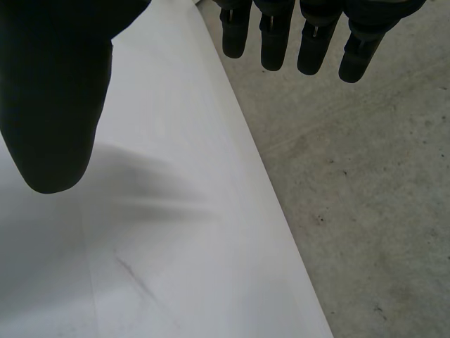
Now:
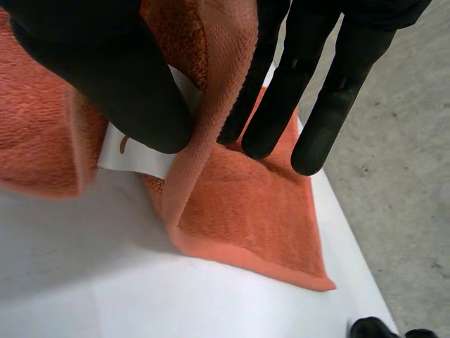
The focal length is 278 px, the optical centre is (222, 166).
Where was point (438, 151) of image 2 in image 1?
[379, 207]
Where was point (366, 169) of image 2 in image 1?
[322, 219]
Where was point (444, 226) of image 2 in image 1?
[384, 273]
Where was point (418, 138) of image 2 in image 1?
[364, 195]
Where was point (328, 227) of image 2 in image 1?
[287, 274]
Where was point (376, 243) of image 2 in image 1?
[329, 287]
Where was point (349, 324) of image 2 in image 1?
out of view
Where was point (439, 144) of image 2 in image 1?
[380, 201]
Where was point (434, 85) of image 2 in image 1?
[376, 151]
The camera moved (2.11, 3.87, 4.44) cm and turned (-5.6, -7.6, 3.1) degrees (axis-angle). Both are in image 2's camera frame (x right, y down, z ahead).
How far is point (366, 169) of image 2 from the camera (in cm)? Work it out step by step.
Match in image 1: (322, 219)
Lens distortion: small
Without the rotation = (322, 219) rotated by (5.6, 7.6, -3.1) degrees = (367, 187)
Disparity in y = 187 - 169 = 18 px
Pixels from centre = 187 - 166 = 21 px
Depth = (focal length × move down - pixels from centre × move ahead) / disparity = (278 × 3.87 - 21 × 4.44) / 18 = (1075.86 - 93.24) / 18 = 982.62 / 18 = 54.6 cm
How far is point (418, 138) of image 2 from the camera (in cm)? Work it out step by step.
Match in image 1: (364, 195)
Lens distortion: small
Without the rotation = (364, 195) rotated by (5.6, 7.6, -3.1) degrees = (414, 160)
Disparity in y = 160 - 138 = 22 px
Pixels from centre = 160 - 166 = -6 px
Depth = (focal length × move down - pixels from centre × move ahead) / disparity = (278 × 3.87 - (-6) × 4.44) / 22 = (1075.86 - (-26.64)) / 22 = 1102.5 / 22 = 50.1 cm
